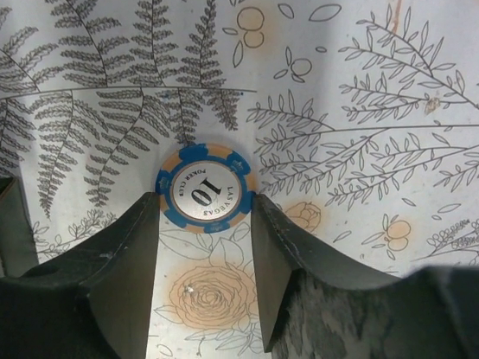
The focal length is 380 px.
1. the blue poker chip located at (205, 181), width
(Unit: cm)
Just about 3.9 centimetres.
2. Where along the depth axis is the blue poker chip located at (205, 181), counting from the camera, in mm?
Roughly 147 millimetres.
